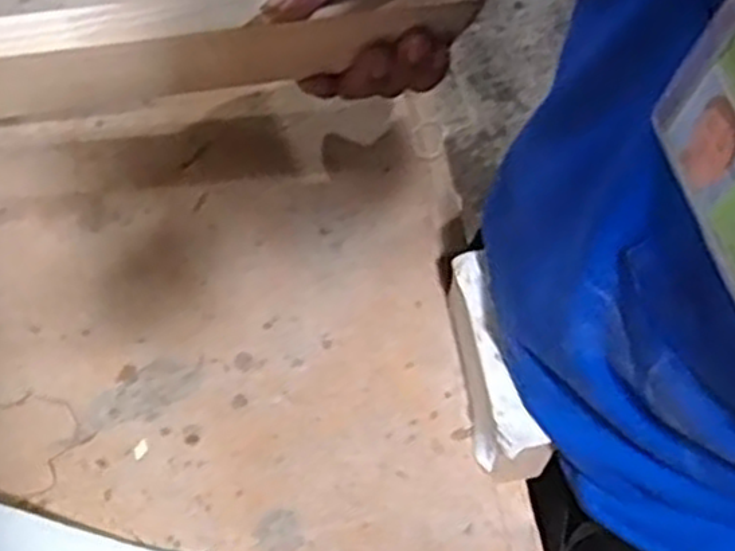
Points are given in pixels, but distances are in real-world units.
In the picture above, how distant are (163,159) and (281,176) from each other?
3.21 inches

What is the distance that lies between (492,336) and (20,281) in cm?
30.4

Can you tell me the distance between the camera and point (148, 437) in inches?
21.31

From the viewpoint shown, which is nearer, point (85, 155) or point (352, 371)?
point (352, 371)

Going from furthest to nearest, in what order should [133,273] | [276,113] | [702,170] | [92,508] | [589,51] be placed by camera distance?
[276,113] > [133,273] > [92,508] > [589,51] > [702,170]

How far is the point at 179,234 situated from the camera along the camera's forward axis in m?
0.614

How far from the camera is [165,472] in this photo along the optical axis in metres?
0.531

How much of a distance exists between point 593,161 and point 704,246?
0.286 feet

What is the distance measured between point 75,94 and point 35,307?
0.137 m

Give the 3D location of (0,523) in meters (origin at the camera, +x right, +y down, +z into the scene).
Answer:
(-0.199, 0.134, 0.486)

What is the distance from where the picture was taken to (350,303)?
0.590 metres

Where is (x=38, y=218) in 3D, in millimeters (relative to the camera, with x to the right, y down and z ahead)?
(-218, -37, 617)

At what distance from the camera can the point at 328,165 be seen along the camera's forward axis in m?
0.641

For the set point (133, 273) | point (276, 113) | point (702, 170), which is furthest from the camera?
point (276, 113)

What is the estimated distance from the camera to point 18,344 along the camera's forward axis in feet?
1.888

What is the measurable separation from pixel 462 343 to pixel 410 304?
0.042m

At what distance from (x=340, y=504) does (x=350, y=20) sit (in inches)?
11.17

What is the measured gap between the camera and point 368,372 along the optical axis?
56.6 cm

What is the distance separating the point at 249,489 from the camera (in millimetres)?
528

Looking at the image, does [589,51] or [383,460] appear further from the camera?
[383,460]

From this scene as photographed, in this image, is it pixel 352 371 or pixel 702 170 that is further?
pixel 352 371

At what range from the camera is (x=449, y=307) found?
1.916 feet

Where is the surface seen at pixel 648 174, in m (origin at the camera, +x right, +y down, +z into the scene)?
(0.096, -0.034, 0.332)
